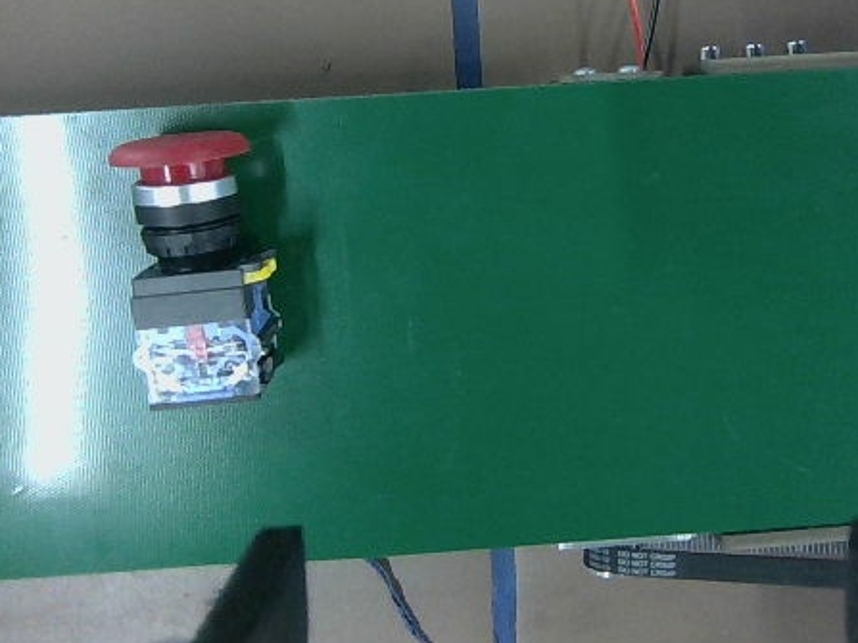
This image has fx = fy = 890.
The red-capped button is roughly 1.5 cm across.
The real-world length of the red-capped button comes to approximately 4.0 cm.
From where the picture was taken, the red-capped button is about 26.6 cm away.
